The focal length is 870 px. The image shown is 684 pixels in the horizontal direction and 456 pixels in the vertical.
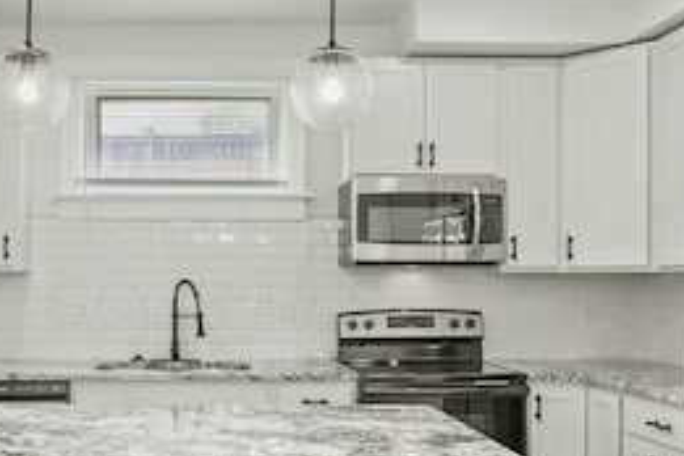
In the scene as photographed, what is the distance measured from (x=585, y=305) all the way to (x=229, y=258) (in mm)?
1891

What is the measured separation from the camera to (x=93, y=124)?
4.48 meters

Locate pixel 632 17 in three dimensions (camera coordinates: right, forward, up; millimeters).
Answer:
(1300, 4347, 952)

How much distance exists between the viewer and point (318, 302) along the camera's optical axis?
15.1 ft

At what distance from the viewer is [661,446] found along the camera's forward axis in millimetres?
3550

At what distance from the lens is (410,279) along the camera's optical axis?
470 cm

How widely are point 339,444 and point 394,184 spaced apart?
2.31 metres

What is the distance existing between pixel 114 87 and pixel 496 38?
190cm

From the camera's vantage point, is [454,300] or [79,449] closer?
[79,449]

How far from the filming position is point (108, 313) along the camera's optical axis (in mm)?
4415

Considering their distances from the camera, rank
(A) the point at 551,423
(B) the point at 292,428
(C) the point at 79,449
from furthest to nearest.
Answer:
(A) the point at 551,423, (B) the point at 292,428, (C) the point at 79,449

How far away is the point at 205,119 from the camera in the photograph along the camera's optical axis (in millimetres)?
4584

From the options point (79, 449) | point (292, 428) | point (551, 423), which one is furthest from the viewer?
point (551, 423)

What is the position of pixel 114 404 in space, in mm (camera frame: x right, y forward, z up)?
(-1018, 3737, -788)

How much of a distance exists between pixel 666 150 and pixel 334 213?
1.57m

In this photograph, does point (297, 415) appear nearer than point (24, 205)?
Yes

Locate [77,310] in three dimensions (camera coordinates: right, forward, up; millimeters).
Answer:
(-1388, 4395, -430)

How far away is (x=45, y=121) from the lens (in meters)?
2.29

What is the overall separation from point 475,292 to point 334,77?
2643 mm

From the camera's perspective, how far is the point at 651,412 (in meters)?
3.64

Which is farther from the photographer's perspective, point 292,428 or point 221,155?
point 221,155

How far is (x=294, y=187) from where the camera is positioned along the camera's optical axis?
15.0ft

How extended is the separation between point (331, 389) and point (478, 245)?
103 centimetres
